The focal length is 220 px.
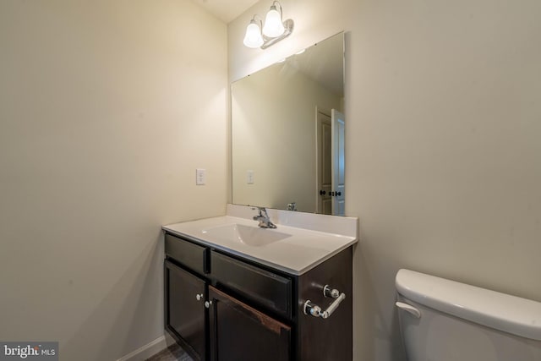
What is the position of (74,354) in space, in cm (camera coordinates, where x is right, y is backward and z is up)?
(-99, -112, -88)

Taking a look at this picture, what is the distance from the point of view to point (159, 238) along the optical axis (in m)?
1.42

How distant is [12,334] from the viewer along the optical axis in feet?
3.19

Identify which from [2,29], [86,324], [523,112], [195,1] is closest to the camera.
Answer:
[523,112]

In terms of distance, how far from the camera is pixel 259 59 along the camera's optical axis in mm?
1606

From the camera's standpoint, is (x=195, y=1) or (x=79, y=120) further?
(x=195, y=1)

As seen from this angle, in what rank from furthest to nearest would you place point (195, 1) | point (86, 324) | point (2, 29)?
point (195, 1) → point (86, 324) → point (2, 29)

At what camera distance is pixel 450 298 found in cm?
76

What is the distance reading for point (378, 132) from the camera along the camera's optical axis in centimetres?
108

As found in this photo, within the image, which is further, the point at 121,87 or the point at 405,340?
the point at 121,87

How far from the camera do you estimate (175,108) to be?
4.87 feet

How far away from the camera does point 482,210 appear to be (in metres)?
0.84

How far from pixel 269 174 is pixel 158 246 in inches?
34.3

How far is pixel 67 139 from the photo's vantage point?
1.09 m

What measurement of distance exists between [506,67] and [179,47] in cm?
171

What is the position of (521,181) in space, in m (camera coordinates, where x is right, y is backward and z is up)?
(0.87, -0.77, 0.00)

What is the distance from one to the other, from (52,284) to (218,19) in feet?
6.57

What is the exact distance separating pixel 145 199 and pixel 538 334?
172 centimetres

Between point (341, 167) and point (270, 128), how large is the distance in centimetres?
64

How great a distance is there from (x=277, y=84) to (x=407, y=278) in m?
1.34

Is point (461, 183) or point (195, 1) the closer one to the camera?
point (461, 183)

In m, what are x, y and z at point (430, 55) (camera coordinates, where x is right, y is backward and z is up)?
(0.68, -0.94, 0.53)

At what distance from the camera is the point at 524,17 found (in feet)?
2.50
